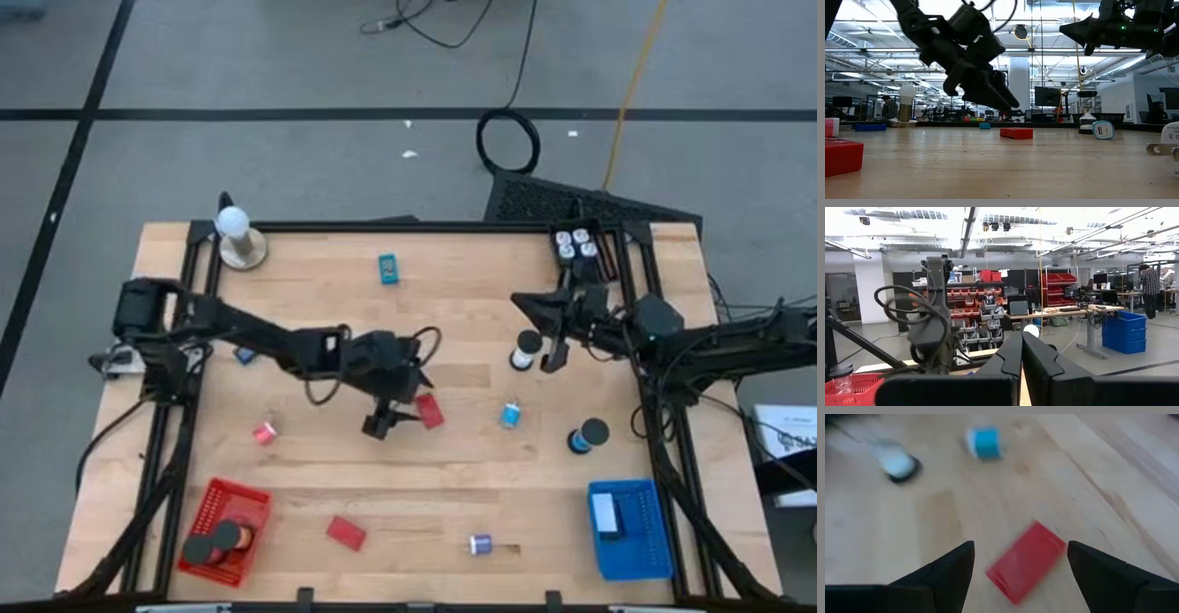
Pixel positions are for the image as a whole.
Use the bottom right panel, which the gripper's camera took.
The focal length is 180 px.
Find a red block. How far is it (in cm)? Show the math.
Location: (1025, 560)
Opposite edges: (999, 590), (1054, 534)
Apparent span = √((1054 − 999)² + (590 − 534)²) = 78 px
Real span ≈ 6.0 cm
Distance from the camera = focal length × real span ÷ apparent span = 180 × 6.0 ÷ 78 = 13.8 cm
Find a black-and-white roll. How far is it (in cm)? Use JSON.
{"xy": [898, 466], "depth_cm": 22.1}
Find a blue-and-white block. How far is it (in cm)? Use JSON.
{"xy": [984, 443], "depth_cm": 20.3}
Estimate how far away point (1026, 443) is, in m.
0.226
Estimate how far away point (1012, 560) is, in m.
0.140
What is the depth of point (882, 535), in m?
0.197
